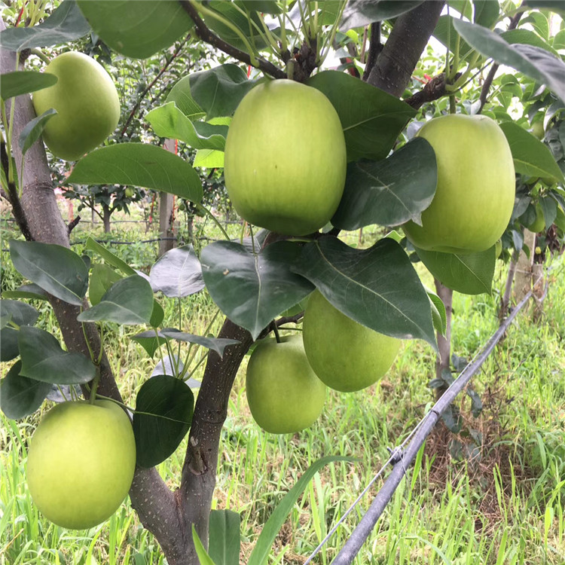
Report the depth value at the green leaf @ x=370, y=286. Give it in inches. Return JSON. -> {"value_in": 20}
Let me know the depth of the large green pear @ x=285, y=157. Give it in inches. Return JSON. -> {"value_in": 20}
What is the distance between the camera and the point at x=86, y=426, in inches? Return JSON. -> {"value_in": 22}
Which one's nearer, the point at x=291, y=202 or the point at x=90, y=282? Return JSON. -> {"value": "point at x=291, y=202"}
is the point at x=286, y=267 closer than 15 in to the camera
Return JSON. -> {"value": false}
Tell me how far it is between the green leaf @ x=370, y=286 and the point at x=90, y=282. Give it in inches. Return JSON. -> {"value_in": 9}
